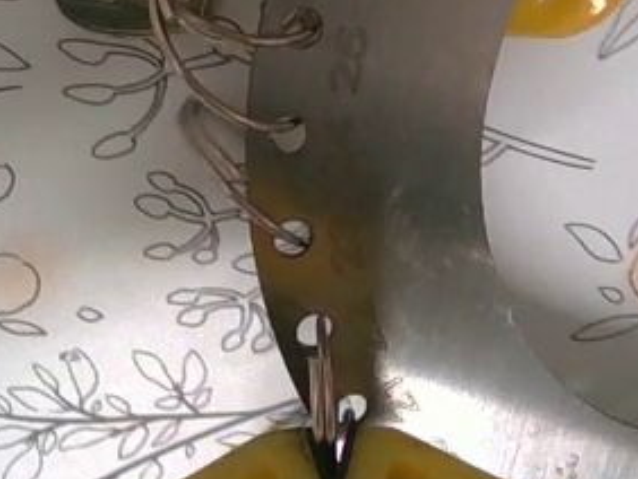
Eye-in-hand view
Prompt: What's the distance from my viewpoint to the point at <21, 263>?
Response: Roughly 11.6 centimeters.

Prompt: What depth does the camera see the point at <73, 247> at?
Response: 11.7 centimeters or so.

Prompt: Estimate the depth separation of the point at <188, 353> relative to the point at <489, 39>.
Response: About 2.1 centimeters.

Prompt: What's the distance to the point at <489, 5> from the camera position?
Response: The point at <489, 5> sits about 10.3 centimeters away.

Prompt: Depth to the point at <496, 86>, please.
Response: That's 11.6 centimeters.

